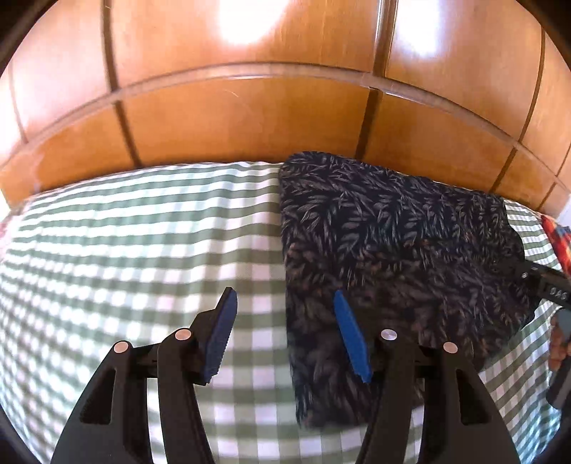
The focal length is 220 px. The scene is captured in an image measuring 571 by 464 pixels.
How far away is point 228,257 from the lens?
19.6 cm

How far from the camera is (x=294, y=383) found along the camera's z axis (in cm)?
10.7

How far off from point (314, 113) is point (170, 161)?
24.8 cm

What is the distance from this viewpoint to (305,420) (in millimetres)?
87

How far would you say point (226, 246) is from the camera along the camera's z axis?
203 mm

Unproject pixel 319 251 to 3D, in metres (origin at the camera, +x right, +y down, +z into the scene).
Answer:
(0.024, 0.009, 0.158)

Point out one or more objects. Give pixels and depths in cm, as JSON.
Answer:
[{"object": "bed", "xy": [125, 250], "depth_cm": 19.7}, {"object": "wooden wardrobe", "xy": [249, 117], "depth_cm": 28.0}, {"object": "pants", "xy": [393, 256], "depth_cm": 15.9}]

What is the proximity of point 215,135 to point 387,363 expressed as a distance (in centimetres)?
34.1

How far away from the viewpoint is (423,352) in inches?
2.67

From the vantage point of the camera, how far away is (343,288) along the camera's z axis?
13.8 centimetres

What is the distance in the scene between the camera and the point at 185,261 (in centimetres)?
19.3

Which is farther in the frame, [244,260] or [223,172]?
[223,172]

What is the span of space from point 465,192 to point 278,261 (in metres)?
0.244

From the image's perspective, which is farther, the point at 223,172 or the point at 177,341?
the point at 223,172

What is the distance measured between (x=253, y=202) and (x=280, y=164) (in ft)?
0.289

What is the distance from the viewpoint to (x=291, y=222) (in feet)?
0.572

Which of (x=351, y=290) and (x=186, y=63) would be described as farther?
(x=186, y=63)

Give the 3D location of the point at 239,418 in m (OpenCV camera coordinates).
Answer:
(-0.033, 0.125, 0.114)
